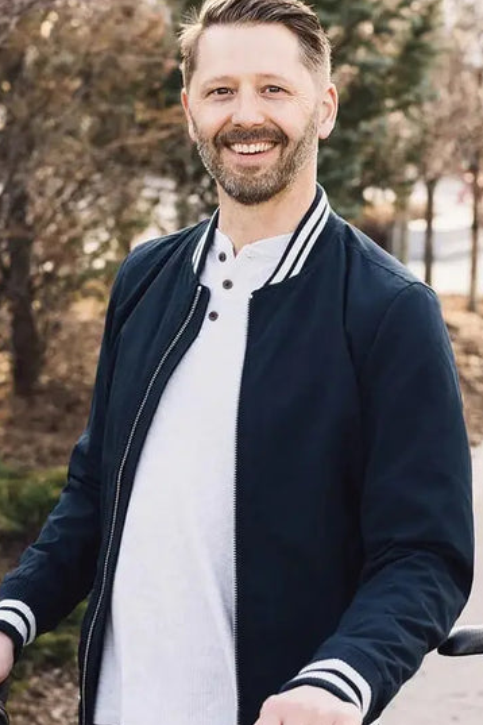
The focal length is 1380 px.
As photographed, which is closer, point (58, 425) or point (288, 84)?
point (288, 84)

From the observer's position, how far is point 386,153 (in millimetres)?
10550

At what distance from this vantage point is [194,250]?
6.93 feet

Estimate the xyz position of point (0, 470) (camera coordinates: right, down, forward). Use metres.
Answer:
(-1.16, 0.52, 6.65)

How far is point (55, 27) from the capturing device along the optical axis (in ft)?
25.7

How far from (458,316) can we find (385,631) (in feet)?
45.3

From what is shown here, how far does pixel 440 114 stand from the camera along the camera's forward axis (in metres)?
13.5

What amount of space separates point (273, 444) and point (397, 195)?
9.47 m

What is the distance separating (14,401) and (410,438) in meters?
7.53

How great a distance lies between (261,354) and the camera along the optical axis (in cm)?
190

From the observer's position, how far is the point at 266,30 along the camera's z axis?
192 cm

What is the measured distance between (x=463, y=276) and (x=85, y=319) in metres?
12.0

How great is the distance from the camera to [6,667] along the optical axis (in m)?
2.00

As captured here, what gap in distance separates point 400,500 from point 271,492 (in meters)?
0.18

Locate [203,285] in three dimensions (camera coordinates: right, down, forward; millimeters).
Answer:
(-57, -113, 2033)

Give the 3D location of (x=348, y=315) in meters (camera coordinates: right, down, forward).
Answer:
(0.15, -0.06, 1.88)

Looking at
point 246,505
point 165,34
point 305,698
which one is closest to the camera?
point 305,698

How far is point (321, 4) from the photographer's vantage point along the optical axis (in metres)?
9.17

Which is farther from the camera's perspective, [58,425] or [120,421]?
[58,425]

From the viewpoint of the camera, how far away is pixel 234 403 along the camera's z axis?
1911mm

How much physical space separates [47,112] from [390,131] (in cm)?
369

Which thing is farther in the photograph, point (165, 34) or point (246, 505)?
point (165, 34)

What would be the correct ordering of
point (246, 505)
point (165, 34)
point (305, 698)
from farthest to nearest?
point (165, 34), point (246, 505), point (305, 698)
